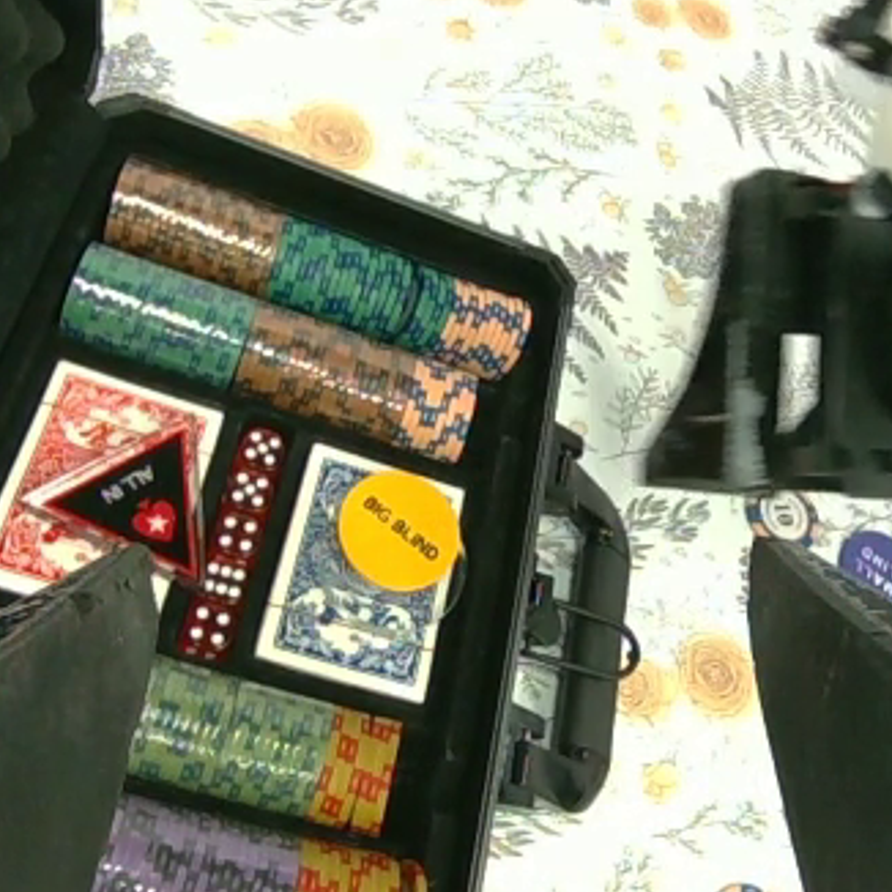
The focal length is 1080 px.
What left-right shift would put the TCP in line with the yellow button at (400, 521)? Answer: 21 millimeters left
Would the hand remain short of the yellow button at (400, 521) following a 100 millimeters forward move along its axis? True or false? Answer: true
